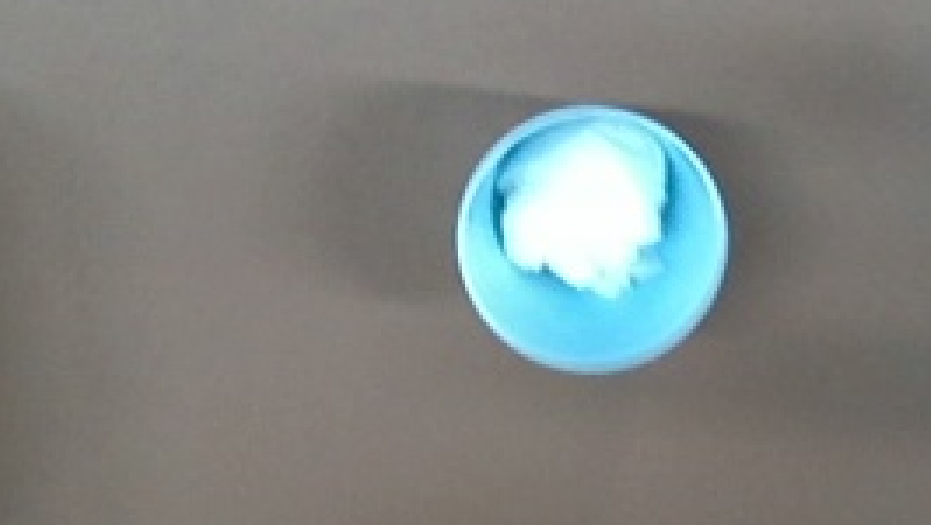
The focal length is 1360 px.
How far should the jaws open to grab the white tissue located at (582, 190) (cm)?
Looks like 5.2 centimeters.

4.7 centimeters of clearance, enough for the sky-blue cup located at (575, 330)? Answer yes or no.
no

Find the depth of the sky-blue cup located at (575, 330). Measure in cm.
I'd say 43.0 centimeters.

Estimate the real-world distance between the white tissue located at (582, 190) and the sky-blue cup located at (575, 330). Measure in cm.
About 4.5 centimeters apart.

